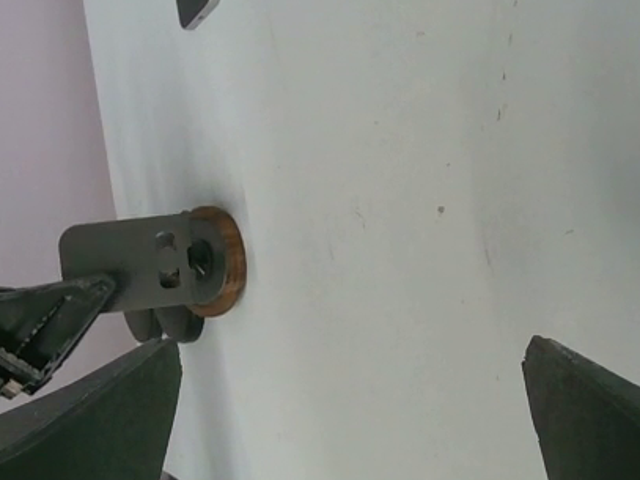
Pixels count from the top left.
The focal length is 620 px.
Question: Estimate the distance between the camera and the point at [419, 156]. I need it in cm. A rough figure will do.
Answer: About 31 cm

Question: between the point at [577, 299] and the point at [11, 271] which is further from camera
Answer: The point at [11, 271]

Question: How much deeper does the point at [302, 458] sit in the image than the point at [574, 101] in cm? A rough figure will do.
Answer: About 22 cm

Question: Guess how far the point at [637, 36] is from the lens. I need it in cm. A rough figure will do.
Answer: About 21 cm

Question: How far away from the viewer does the point at [579, 241] sit in cm? A rough figure will do.
Answer: About 24 cm

